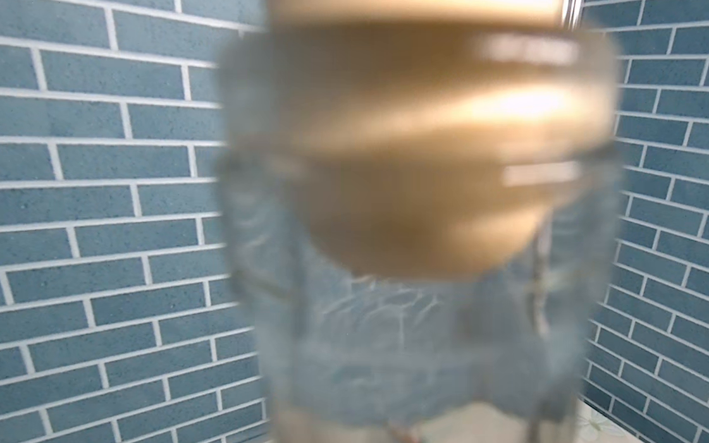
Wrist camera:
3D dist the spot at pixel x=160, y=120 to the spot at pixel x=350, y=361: 0.52 m
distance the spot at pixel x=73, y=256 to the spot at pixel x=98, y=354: 0.12 m
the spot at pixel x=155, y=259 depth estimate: 0.57 m
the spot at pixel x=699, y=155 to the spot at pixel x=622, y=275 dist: 0.23 m
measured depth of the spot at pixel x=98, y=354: 0.56 m
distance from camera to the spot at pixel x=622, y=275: 0.69 m
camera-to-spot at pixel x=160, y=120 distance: 0.54 m
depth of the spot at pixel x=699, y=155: 0.57 m
